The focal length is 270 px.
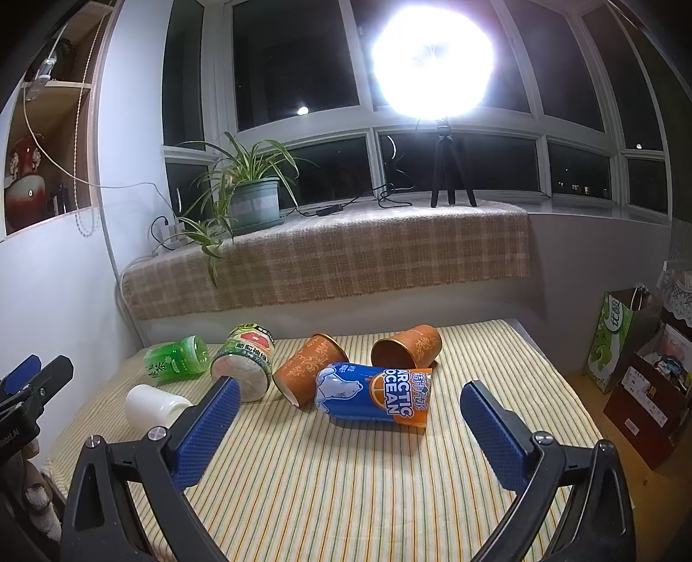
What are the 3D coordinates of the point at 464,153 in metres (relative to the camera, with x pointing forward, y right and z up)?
(1.031, 0.552, 0.697)

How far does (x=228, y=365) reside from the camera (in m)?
0.31

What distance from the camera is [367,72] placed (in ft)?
2.85

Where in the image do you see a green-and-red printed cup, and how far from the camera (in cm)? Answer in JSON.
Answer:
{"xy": [247, 361], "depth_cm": 31.3}

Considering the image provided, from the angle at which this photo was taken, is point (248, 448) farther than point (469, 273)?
No

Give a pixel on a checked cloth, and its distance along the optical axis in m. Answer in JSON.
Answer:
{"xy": [329, 255], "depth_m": 0.453}

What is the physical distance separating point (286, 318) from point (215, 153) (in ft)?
3.35

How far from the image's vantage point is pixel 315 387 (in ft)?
1.02

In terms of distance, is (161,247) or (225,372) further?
(161,247)

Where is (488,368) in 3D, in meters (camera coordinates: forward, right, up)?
(0.328, 0.198, -0.097)

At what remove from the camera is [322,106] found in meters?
0.97

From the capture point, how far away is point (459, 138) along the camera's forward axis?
1002 millimetres

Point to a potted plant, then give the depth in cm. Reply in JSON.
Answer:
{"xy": [251, 195], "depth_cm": 53.5}

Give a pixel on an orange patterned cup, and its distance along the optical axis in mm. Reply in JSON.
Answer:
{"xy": [309, 363], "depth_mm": 318}

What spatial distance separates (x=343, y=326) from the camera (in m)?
0.51

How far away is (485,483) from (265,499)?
0.693ft

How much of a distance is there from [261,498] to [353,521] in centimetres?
9.4

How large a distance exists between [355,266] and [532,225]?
353 mm

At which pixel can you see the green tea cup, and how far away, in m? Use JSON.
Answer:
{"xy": [175, 359], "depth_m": 0.376}

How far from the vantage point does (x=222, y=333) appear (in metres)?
0.54

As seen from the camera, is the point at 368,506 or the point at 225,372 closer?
the point at 368,506

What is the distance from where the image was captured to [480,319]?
0.48 meters

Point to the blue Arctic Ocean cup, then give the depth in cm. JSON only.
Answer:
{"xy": [374, 396], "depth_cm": 25.6}
